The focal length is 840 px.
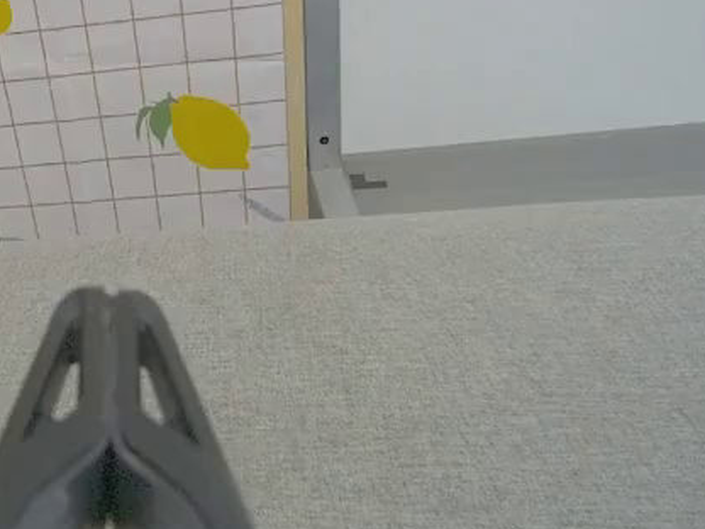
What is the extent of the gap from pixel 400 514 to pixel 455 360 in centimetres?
7.5

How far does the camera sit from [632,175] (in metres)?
1.179

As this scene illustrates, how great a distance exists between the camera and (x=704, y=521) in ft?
0.853

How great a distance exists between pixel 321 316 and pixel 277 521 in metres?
0.106

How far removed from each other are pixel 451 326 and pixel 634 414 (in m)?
0.066

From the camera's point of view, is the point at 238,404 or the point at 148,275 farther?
the point at 148,275

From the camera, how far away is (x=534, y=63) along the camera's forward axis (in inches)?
43.09

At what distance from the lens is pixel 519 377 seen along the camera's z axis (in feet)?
1.007

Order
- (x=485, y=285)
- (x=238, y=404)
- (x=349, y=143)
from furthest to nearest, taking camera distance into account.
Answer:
(x=349, y=143)
(x=485, y=285)
(x=238, y=404)

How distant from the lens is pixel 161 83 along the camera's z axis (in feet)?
2.796

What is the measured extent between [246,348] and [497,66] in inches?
33.29

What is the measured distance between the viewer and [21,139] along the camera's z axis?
2.835 ft

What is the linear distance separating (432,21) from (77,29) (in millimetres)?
433

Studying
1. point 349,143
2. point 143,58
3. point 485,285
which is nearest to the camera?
point 485,285

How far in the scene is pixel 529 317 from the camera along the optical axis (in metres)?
0.339

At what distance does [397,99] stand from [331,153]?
4.01 inches

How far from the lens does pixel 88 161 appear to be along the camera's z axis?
2.911 ft

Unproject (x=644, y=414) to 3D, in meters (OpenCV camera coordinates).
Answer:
(0.085, 0.045, 0.294)

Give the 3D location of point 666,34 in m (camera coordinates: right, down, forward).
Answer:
(0.345, -0.264, 1.098)

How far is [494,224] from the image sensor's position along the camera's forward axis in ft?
1.358

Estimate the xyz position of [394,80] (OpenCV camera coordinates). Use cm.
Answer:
(4.8, -22.4, 108.1)

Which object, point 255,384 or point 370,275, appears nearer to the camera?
point 255,384
